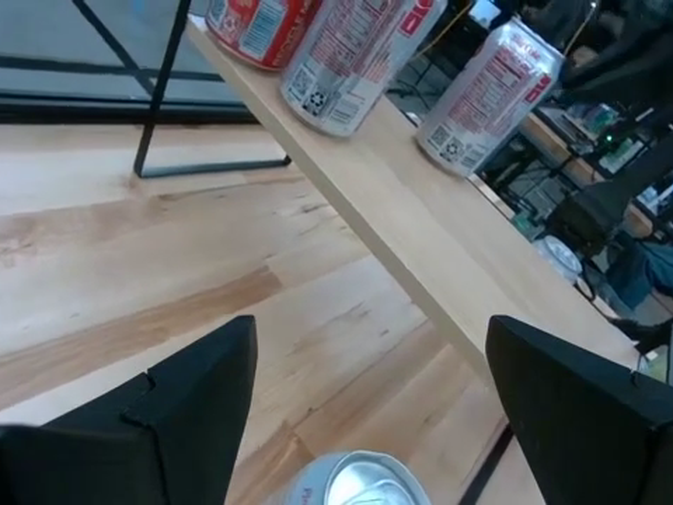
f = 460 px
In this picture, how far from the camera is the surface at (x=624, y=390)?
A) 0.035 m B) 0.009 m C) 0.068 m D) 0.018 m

C)

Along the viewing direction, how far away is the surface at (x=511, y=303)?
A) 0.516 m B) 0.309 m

B)

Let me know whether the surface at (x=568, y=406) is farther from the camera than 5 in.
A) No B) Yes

A)

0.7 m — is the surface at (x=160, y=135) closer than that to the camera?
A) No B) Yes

B)

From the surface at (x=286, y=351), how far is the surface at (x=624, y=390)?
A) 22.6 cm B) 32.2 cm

B)

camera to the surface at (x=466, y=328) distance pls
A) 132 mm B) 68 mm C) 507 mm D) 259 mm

D)

